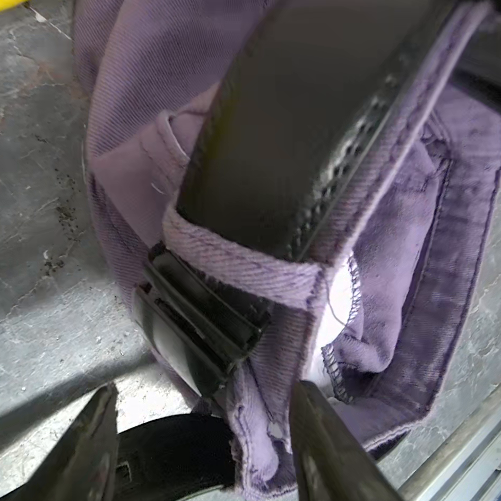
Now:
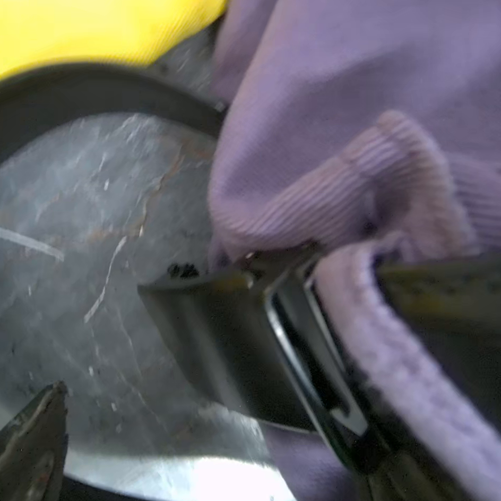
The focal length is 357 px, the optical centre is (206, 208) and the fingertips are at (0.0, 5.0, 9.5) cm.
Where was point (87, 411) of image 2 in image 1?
out of view
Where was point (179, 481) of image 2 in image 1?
[24, 333]
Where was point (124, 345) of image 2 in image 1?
out of view
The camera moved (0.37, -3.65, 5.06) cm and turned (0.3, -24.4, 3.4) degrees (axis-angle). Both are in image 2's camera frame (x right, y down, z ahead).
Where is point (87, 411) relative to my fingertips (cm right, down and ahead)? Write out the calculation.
Same point in image 1: out of view, so can't triangulate
Estimated depth: about 13.1 cm
Right of the camera: about -4.4 cm
Down from the camera: about 7.0 cm
From the fingertips = (right, down, depth) - fingertips = (-4.4, 7.0, 13.1) - (0.0, 5.0, 9.5) = (-4.4, 2.0, 3.6) cm
Between the fingers? no
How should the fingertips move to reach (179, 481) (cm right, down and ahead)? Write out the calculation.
Same point in image 1: (24, 333)
Lens distortion: small
Without the rotation = (24, 333) rotated by (-0.3, 24.4, -3.4) degrees = (196, 327)
Parallax in y = 327 - 481 = -154 px
Pixels from centre = 327 - 208 = 119 px
Depth = (focal length * move down - pixels from centre * move ahead) / parallax = (357 * (-3.65) - 119 * 5.06) / (-154) = (-1303.05 - 602.14) / (-154) = -1905.19 / (-154) = 12.4 cm
Right of the camera: about -0.9 cm
Down from the camera: about 8.9 cm
From the fingertips = (right, down, depth) - fingertips = (-0.9, 8.9, 12.4) - (0.0, 5.0, 9.5) = (-0.9, 3.9, 2.9) cm
Between the fingers? no
